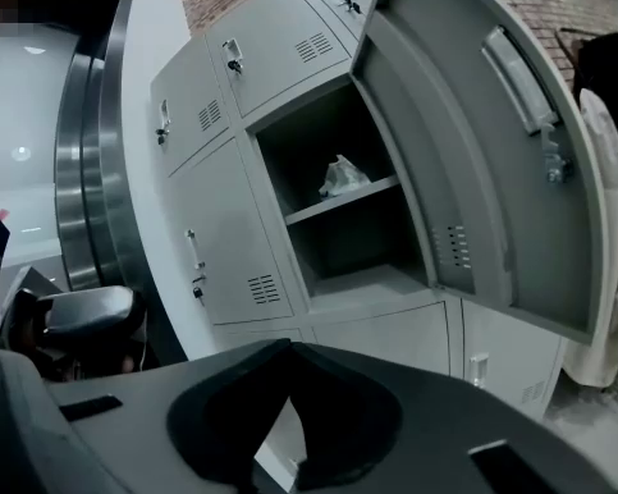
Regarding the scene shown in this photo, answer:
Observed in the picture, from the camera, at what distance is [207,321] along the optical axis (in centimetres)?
50.8

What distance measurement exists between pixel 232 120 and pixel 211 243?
30.3 cm

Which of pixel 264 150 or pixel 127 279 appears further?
pixel 264 150

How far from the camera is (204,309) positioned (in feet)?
1.65

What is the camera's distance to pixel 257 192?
1.279 ft

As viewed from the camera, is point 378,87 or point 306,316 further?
point 306,316

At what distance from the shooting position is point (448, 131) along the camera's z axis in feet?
0.58

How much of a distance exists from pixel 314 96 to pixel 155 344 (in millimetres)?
671

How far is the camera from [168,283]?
0.46m

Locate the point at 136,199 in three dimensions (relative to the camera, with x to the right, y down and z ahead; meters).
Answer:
(-0.488, -0.138, 0.422)

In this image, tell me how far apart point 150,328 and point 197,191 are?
1.210 ft

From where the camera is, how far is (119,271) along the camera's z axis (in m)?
0.34

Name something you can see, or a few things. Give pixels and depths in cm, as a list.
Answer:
- open grey locker [337, 223]: 75.6 cm
- bag [343, 175]: 40.6 cm

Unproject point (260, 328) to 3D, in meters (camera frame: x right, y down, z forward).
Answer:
(-0.118, 0.200, 0.444)

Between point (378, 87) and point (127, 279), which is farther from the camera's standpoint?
point (127, 279)

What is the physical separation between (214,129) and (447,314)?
644mm

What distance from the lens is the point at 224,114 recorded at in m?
0.39

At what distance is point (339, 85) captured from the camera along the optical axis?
317 millimetres
